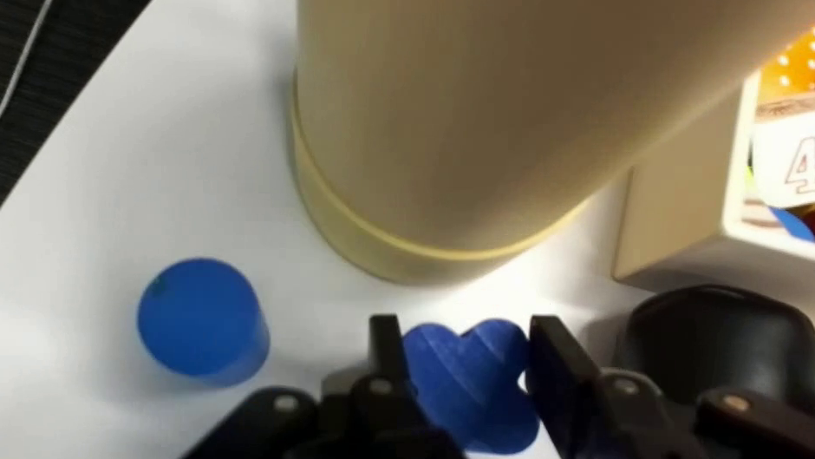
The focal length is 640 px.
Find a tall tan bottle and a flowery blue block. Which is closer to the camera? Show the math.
Tall tan bottle: at (428, 146), depth ~ 12.0 cm
Flowery blue block: at (472, 396), depth ~ 16.9 cm
Depths: 12.0 < 16.9
Closer to the camera: tall tan bottle
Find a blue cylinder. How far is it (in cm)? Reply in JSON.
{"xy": [194, 318], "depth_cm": 14.8}
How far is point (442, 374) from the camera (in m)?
0.170
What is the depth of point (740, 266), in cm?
18.7
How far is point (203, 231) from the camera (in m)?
0.223
